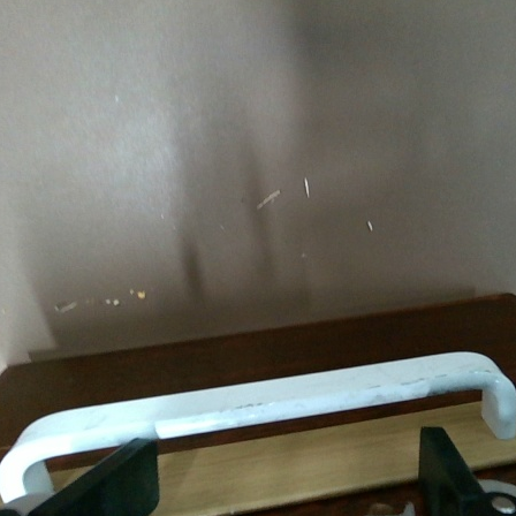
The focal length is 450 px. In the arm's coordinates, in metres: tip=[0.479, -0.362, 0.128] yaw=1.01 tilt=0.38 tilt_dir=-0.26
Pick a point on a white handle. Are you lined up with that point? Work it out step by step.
White handle: pixel (77, 430)
Spot straight below the gripper: (273, 274)
Offset right in the image ≈ -0.068 m
Offset up in the image ≈ 0.018 m (measured parallel to the ground, though from here the point appears below the landing spot)
Image right, in the arm's axes = (cos(yaw), sin(yaw)) = (cos(1.01), sin(1.01)) = (0.532, 0.847)
Image up, in the arm's axes = (-sin(yaw), cos(yaw)) = (-0.847, 0.532)
Move = offset right · image right + offset up · image up = -0.068 · (0.532, 0.847) + 0.018 · (-0.847, 0.532) = (-0.051, -0.048) m
New position = tip + move = (0.479, -0.362) + (-0.051, -0.048) = (0.428, -0.410) m
Distance to move = √((-0.051)² + (-0.048)²) = 0.070 m
Lined up (within 0.02 m)? 0.070 ≥ 0.02, so no
